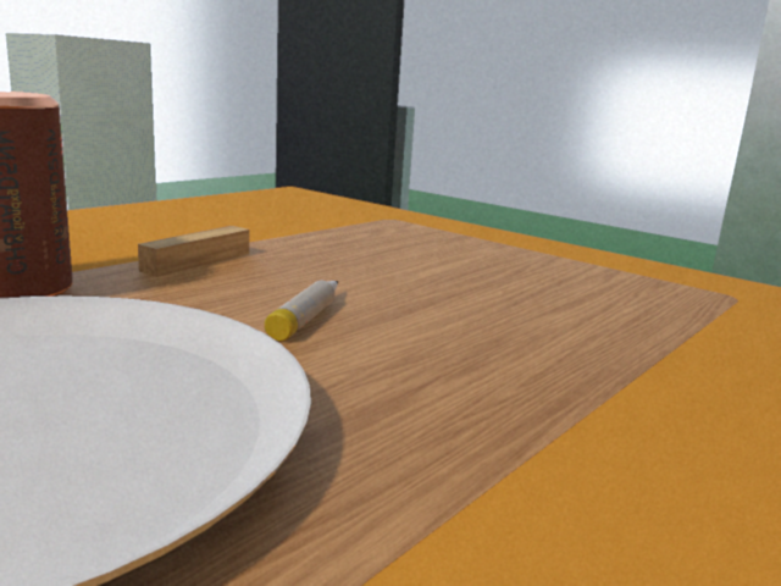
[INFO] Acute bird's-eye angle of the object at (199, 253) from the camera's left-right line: 58 degrees
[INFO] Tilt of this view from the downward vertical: 73 degrees
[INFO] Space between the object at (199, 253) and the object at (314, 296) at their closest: 4.1 inches
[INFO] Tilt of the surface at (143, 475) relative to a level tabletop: 0 degrees
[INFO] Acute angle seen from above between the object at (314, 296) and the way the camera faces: 14 degrees
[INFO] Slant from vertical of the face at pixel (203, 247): 0 degrees
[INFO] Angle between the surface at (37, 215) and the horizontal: 90 degrees
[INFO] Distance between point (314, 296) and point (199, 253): 5.1 inches
